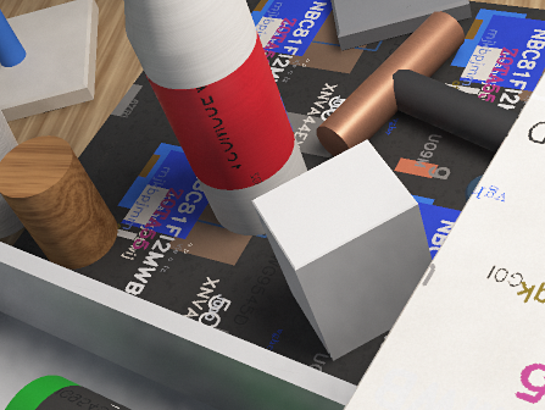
**What's the distance from my viewpoint to the cylinder at (56, 201) (millimeters)?**
562

**The box at (348, 245): less than 1000 millimetres from camera?**
Yes

**Which is further into the scene, the point at (424, 153) or the point at (134, 315)?**
point at (424, 153)

**Which one is more in the foreground, the point at (377, 289) or the point at (524, 122)?**
point at (524, 122)

**Give me the depth of the point at (352, 276). Report lengths in millimeters.**
474

**Depth reading at the point at (257, 238) (millimeters)?**
579

**Could you work out the distance between the box at (348, 245) and the cylinder at (56, 201) (millimeters)?**
185

